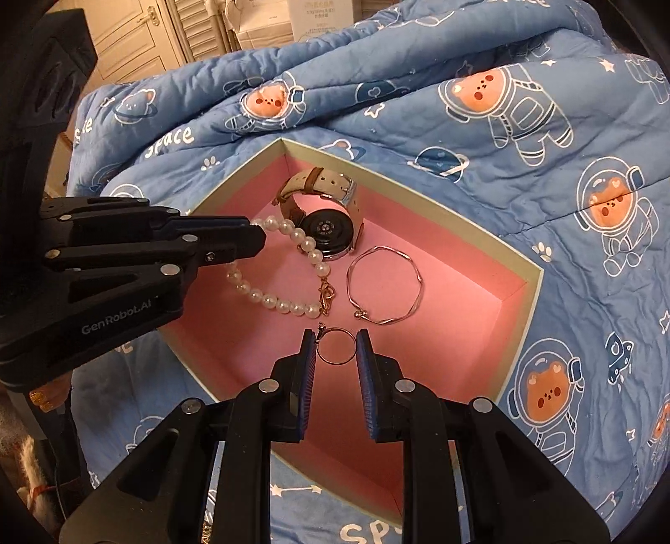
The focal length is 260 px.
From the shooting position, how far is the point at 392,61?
0.532 feet

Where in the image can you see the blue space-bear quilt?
(544, 125)

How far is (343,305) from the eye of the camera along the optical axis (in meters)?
0.159

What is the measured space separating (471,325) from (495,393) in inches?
2.52

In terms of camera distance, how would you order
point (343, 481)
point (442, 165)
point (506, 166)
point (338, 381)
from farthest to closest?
point (442, 165) > point (506, 166) > point (338, 381) > point (343, 481)

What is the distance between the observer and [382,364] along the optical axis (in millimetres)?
91

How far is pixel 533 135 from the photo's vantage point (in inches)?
5.17

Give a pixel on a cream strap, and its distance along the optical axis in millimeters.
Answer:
(326, 183), 130 millimeters

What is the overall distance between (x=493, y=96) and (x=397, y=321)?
0.593ft

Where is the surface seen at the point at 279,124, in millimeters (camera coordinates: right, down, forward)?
(-54, -144, 222)

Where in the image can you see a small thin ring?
[336, 346]

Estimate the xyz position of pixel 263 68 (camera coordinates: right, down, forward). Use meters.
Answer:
(-0.074, -0.210, 0.201)

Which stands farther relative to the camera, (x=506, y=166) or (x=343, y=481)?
(x=506, y=166)

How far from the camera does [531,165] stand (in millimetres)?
147

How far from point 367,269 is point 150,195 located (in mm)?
218

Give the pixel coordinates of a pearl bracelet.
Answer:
(289, 268)

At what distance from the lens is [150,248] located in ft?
0.251

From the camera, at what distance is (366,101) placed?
205 mm

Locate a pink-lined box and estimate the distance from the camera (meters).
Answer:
(532, 275), 0.114 meters

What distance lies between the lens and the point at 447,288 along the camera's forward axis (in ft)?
0.519

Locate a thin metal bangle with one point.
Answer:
(385, 285)

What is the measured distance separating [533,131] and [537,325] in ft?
0.473

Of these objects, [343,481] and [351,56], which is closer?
[343,481]
